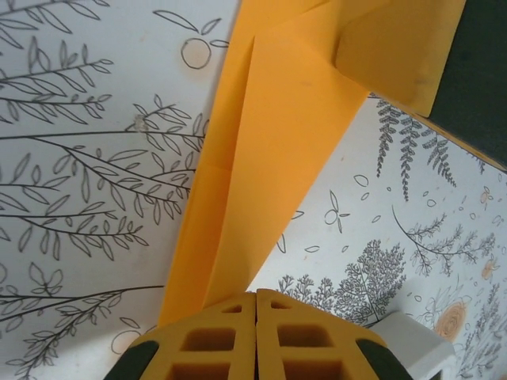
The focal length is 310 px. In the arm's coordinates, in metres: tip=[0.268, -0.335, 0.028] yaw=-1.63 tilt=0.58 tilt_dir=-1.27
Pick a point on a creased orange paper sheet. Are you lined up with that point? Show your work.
Creased orange paper sheet: at (286, 106)
Spot straight below the gripper: (237, 287)
Error right in the image ≈ 0.021 m
Error up in the image ≈ 0.058 m
Image right, in the arm's axes = (cos(yaw), sin(yaw)) = (cos(-1.63), sin(-1.63)) = (-0.059, -0.998)
Image up, in the arm's axes = (-sin(yaw), cos(yaw)) = (0.998, -0.059)
Move = error right · image right + error up · image up = 0.021 · (-0.059, -0.998) + 0.058 · (0.998, -0.059) = (0.057, -0.024) m
Target = tip + move = (0.268, -0.335) + (0.057, -0.024) = (0.325, -0.359) m
Length of the move = √(0.057² + (-0.024)²) = 0.062 m
Lined up (within 0.02 m)? 0.062 ≥ 0.02, so no
